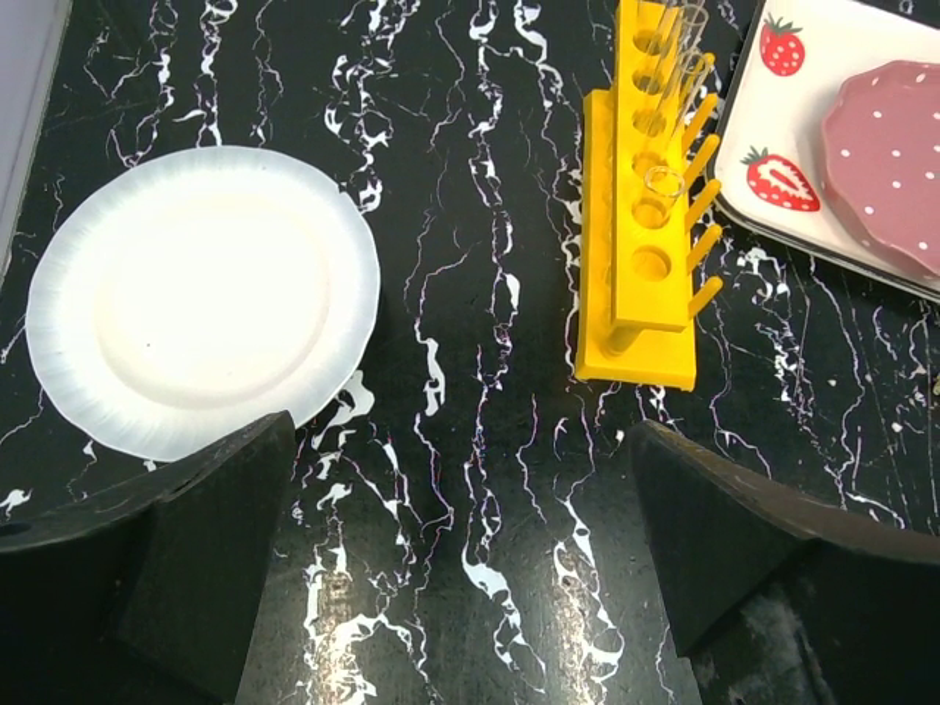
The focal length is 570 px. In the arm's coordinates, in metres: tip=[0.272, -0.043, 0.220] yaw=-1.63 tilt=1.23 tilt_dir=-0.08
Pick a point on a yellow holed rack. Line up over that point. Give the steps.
Yellow holed rack: pixel (641, 307)
Spot straight below the gripper: (451, 512)
Gap right in the image: about 0.095 m
Gap up in the image: about 0.096 m
Image right, in the arm's axes = (cos(yaw), sin(yaw)) = (cos(-1.63), sin(-1.63)) = (-0.059, -0.998)
Image up, in the arm's axes = (-sin(yaw), cos(yaw)) = (0.998, -0.059)
Move = gap right * image right + gap up * image up = 0.095 * (-0.059, -0.998) + 0.096 * (0.998, -0.059) = (0.090, -0.100) m
Target = tip + move = (0.272, -0.043) + (0.090, -0.100) = (0.362, -0.143) m
Distance to move = sqrt(0.090^2 + (-0.100)^2) = 0.135 m
Lined up already (within 0.02 m)? 0.135 >= 0.02, so no
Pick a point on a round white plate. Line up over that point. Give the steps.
Round white plate: pixel (203, 294)
Spot straight below the gripper: (451, 512)
Gap right in the image: about -0.165 m
Gap up in the image: about 0.134 m
Image right, in the arm's axes = (cos(yaw), sin(yaw)) = (cos(-1.63), sin(-1.63)) = (-0.059, -0.998)
Image up, in the arm's axes = (-sin(yaw), cos(yaw)) = (0.998, -0.059)
Move = gap right * image right + gap up * image up = -0.165 * (-0.059, -0.998) + 0.134 * (0.998, -0.059) = (0.143, 0.157) m
Target = tip + move = (0.272, -0.043) + (0.143, 0.157) = (0.415, 0.114) m
Distance to move = sqrt(0.143^2 + 0.157^2) = 0.212 m
Lined up already (within 0.02 m)? 0.212 >= 0.02, so no
